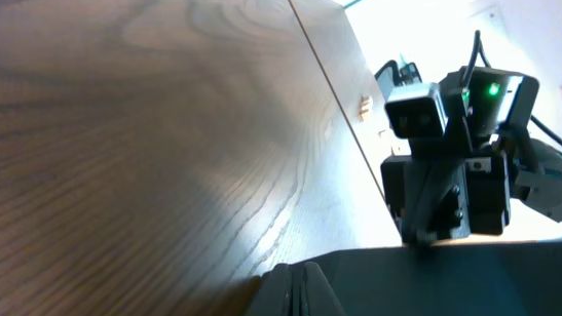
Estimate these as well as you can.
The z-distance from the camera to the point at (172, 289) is 23.0 cm.
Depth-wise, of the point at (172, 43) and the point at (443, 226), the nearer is the point at (443, 226).
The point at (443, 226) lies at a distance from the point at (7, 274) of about 27.0 cm.
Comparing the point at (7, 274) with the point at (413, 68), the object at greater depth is the point at (413, 68).
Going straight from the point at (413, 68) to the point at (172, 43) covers 336.9 cm.
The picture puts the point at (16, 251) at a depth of 16.2 cm.
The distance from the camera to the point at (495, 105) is 29.1 cm.
